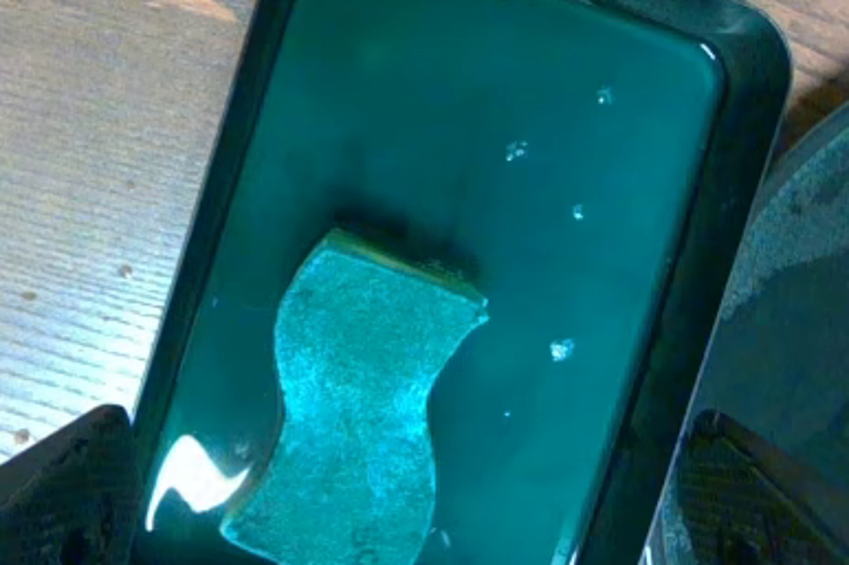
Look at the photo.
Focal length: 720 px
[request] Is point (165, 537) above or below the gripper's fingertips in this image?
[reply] below
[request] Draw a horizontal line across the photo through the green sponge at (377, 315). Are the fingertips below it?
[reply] yes
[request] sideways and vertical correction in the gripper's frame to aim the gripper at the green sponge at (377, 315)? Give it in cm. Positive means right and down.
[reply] (-1.1, 7.7)
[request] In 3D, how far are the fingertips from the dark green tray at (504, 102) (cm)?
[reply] 20.4
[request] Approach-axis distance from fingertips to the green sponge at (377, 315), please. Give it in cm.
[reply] 13.7
